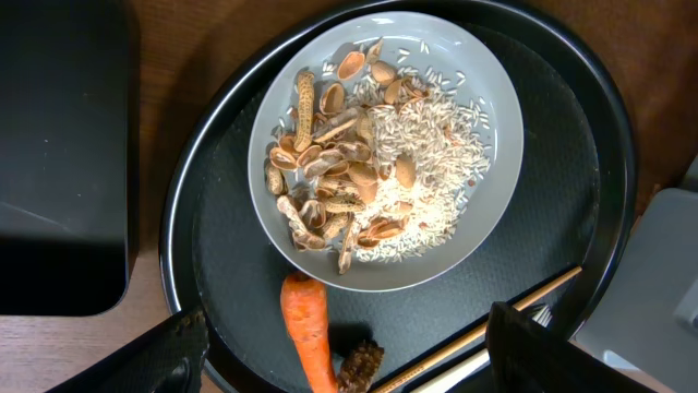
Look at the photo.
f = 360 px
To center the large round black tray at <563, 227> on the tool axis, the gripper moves 0.183 m right and 0.084 m down.
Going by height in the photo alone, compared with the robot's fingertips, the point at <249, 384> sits lower.
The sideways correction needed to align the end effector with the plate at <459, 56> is 0.070 m right.
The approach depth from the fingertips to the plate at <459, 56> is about 0.170 m.
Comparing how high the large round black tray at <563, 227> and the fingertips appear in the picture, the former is higher.
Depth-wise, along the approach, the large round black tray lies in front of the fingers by 0.189 m.
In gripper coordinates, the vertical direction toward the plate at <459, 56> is up.
